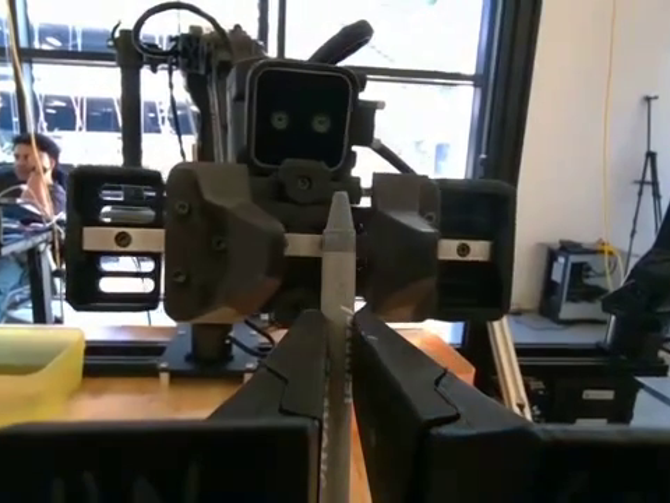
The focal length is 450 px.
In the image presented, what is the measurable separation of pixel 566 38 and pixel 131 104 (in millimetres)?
3162

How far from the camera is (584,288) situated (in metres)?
3.282

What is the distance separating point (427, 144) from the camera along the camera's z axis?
3366 millimetres

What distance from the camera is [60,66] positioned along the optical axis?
9.259 feet

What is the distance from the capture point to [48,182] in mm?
2028

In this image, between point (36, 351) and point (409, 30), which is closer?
point (36, 351)

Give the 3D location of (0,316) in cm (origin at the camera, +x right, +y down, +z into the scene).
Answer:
(-165.0, 32.0, 210.0)

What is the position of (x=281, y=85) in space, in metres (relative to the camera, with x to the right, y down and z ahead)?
(-0.024, -0.073, 0.200)

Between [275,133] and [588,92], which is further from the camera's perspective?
[588,92]

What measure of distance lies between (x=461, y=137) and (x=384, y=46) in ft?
2.789

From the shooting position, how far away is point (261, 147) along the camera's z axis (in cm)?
20.7

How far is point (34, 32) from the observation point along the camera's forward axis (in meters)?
2.765

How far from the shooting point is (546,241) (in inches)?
131.63

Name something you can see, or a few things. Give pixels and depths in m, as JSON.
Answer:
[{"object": "desk", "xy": [38, 241], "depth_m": 1.799}]

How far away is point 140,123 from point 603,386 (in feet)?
3.305

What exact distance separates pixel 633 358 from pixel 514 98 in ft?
1.349

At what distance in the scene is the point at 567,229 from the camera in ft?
10.990

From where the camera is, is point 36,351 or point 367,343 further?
point 36,351
